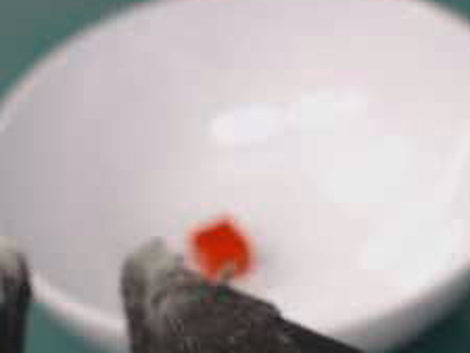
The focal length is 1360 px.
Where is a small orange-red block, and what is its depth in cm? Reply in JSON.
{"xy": [222, 253], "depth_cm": 41.8}
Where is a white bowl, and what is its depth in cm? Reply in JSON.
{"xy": [343, 118], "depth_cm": 44.7}
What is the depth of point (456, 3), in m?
0.532
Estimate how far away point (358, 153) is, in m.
0.443
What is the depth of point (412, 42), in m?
0.425
